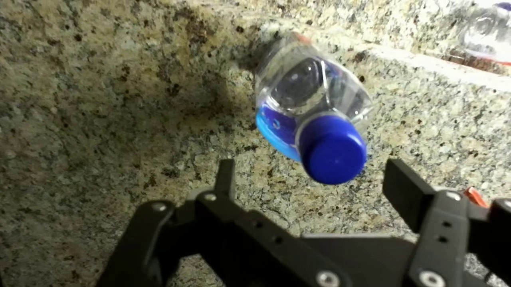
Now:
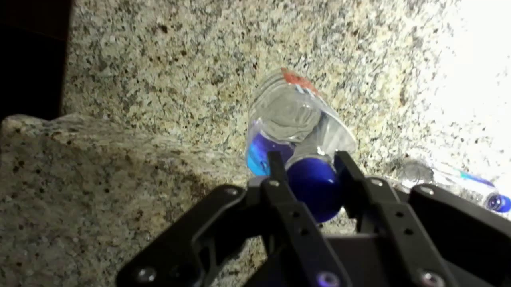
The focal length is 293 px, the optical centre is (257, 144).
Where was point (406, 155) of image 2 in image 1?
[472, 3]
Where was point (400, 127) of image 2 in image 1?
out of view
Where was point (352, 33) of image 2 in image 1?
out of view
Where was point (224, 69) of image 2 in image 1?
out of view
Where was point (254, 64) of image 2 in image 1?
out of view
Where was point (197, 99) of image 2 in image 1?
out of view
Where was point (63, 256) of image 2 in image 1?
[44, 133]
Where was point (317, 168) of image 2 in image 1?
moved
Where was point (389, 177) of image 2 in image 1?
[446, 38]
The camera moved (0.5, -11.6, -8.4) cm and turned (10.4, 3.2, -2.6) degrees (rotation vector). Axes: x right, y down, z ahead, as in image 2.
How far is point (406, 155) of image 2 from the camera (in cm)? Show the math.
Match in image 1: (472, 3)
Lens distortion: small
Corrected for the turn = (472, 3) rotated by (-10.4, -3.2, 2.6) degrees = (440, 76)
Disparity in y = 76 - 155 = -79 px
Pixels from centre = 76 - 144 = -68 px
Depth = (focal length * move down - pixels from centre * move ahead) / disparity = (293 * (-11.6) - (-68) * (-8.4)) / (-79) = (-3398.8 - 571.2) / (-79) = -3970 / (-79) = 50.3 cm
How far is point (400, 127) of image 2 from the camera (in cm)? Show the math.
Match in image 1: out of view, so can't triangulate
Estimated depth ≈ 48.5 cm
